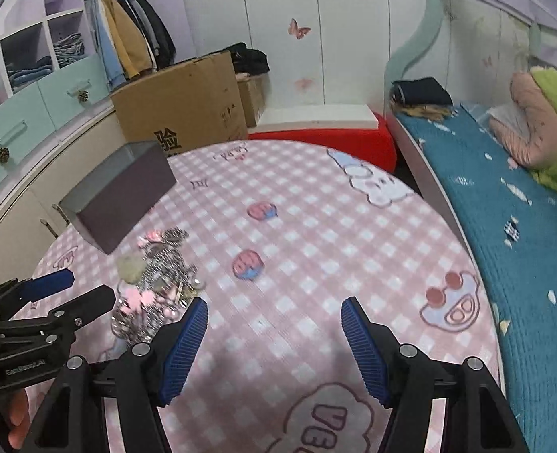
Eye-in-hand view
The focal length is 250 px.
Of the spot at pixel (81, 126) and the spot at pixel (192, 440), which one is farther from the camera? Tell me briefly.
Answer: The spot at pixel (81, 126) is further away.
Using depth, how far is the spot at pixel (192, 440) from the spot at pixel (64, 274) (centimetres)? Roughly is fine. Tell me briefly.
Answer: Around 18 centimetres.
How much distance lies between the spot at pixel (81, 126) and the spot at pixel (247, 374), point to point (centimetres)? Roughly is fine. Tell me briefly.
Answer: Just about 111 centimetres.
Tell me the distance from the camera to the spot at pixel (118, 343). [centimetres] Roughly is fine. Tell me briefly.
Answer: Around 16 centimetres.
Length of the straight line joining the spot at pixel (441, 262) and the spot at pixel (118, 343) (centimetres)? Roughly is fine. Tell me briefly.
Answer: roughly 29 centimetres
